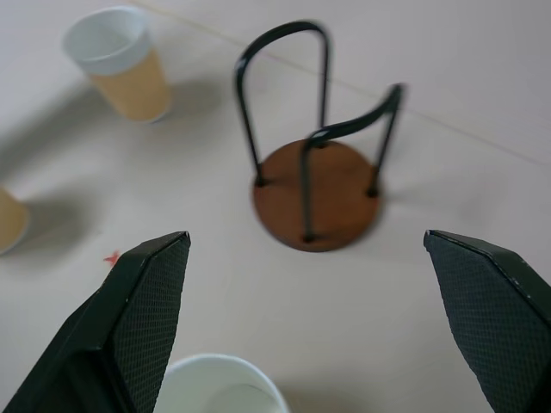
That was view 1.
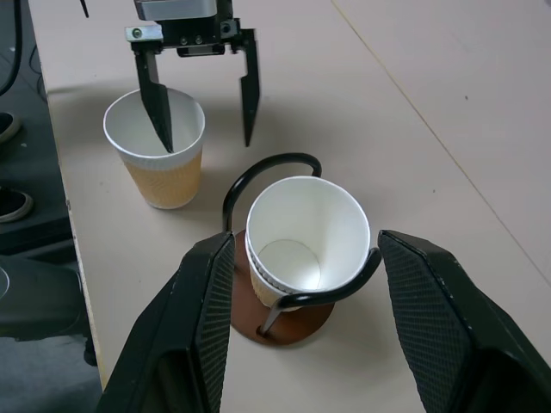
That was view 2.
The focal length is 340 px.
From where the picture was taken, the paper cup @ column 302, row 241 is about 305 mm away.
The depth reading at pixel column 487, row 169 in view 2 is 399 mm.
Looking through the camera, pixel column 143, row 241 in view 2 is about 303 mm away.
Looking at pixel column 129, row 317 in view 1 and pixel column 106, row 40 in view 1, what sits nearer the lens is pixel column 129, row 317 in view 1.
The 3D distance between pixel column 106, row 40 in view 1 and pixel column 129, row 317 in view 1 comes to 333 mm.
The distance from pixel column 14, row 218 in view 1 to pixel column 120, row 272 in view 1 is 275 mm.
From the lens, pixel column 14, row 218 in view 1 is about 277 mm away.
